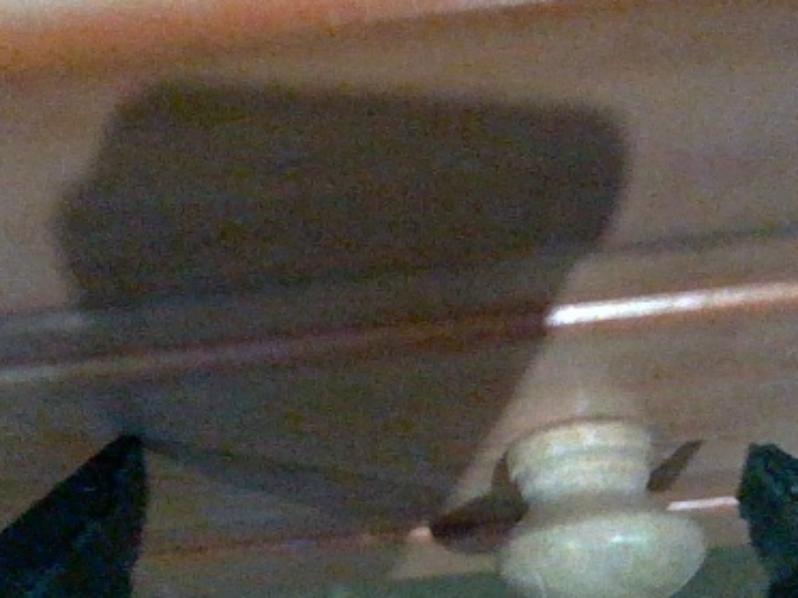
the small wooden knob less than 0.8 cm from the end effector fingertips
No
